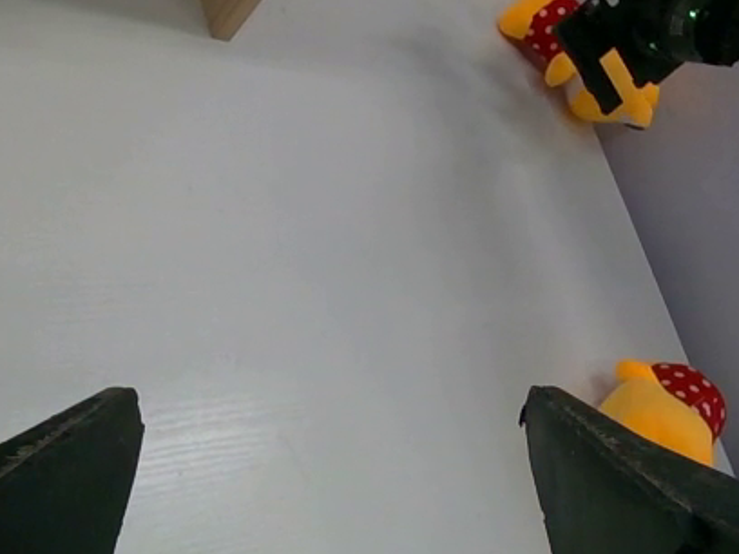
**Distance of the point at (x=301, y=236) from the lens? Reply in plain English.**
The point at (x=301, y=236) lies at roughly 49.6 cm from the camera.

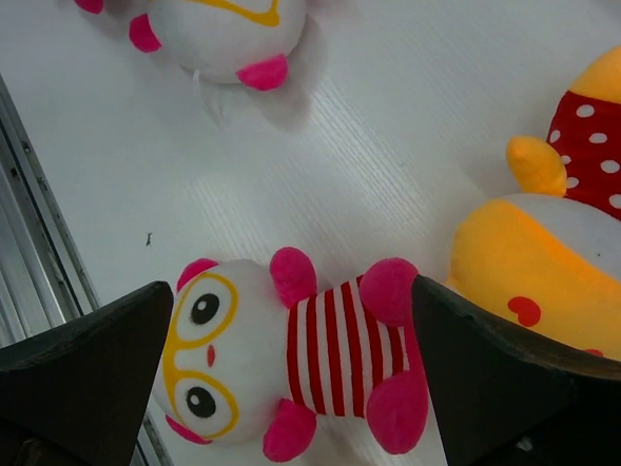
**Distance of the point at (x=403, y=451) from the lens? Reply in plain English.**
The point at (x=403, y=451) lies at roughly 22.0 cm from the camera.

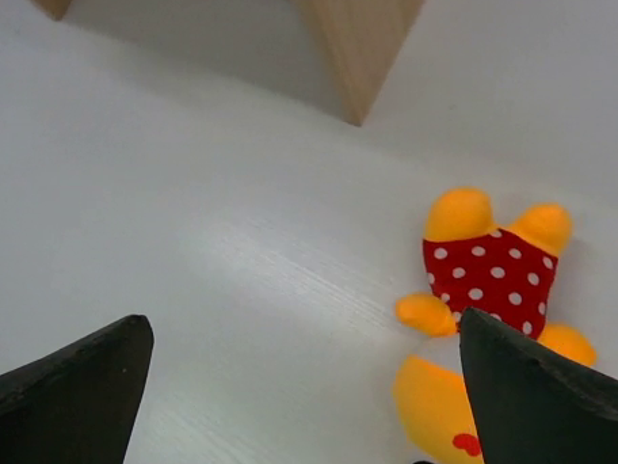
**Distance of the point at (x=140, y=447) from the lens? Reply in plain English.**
The point at (x=140, y=447) lies at roughly 43.5 cm from the camera.

